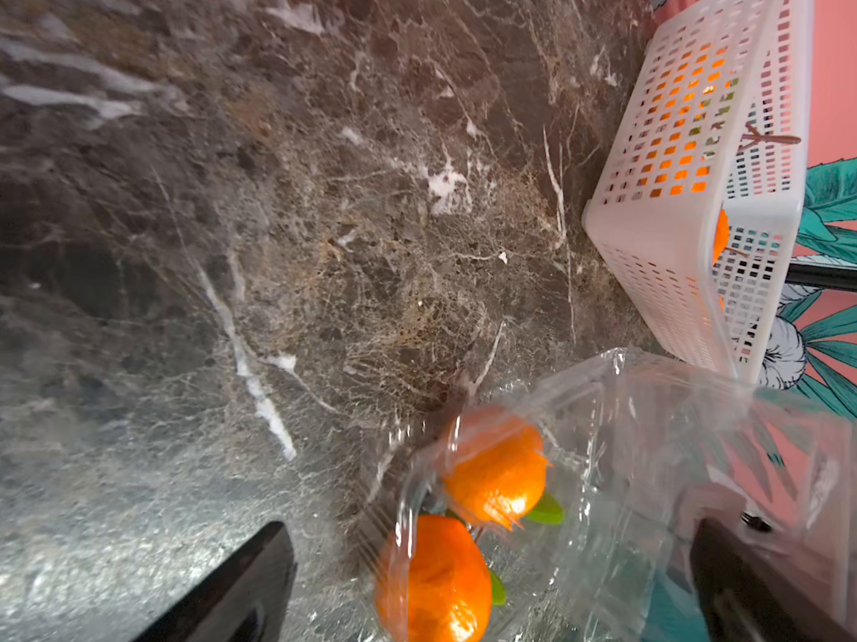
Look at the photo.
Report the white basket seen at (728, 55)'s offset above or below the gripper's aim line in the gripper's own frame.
Up by 10.6 cm.
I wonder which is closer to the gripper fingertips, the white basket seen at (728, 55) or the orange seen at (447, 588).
The orange.
